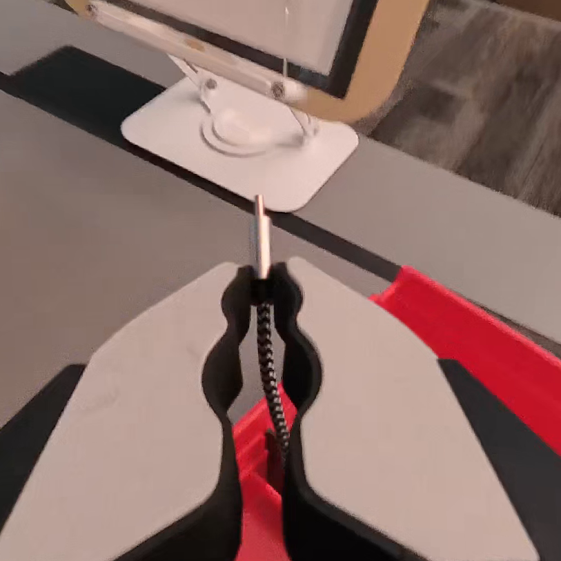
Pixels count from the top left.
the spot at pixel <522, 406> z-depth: 36.2 cm
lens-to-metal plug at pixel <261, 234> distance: 14.2 cm
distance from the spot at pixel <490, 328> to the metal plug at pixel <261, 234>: 25.4 cm
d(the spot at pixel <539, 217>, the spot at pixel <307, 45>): 30.9 cm
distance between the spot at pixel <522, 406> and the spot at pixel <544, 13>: 264.8 cm
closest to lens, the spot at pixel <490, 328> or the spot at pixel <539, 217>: The spot at pixel <490, 328>
